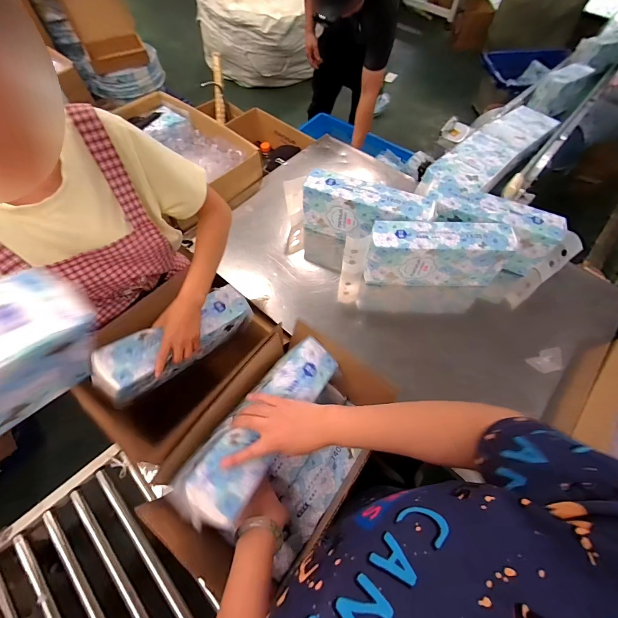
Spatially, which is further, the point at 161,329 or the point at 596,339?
the point at 596,339

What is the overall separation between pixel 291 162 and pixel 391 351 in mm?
758

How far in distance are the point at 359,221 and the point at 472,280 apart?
34.8cm

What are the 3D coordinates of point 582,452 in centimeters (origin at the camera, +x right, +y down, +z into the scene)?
(24.1, 12.6, 27.8)

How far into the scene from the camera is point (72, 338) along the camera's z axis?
358 mm

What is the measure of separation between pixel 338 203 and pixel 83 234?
576 millimetres

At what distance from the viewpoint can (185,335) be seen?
65.7cm

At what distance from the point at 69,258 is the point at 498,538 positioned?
0.67 m

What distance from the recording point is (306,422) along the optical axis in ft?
1.69

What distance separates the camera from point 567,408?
782 mm

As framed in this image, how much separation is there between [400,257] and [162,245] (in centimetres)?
53.3

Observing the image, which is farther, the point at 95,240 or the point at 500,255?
the point at 500,255

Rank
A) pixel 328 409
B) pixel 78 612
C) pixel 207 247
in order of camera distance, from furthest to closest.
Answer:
pixel 78 612 > pixel 207 247 > pixel 328 409

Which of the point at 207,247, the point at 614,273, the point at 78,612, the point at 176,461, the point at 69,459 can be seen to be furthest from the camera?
the point at 614,273

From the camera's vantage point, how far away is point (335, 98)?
1.89 m

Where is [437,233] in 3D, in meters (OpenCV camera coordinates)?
(0.314, -0.186, 0.768)

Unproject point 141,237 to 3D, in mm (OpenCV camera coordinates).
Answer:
(-309, -132, 590)

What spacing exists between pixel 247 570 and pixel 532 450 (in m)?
0.41

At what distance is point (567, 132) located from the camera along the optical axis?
119.8 cm

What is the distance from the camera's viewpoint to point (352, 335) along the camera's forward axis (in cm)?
84.1

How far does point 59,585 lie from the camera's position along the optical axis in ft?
2.81

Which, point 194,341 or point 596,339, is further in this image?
point 596,339

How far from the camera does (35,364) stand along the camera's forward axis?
33.4 centimetres
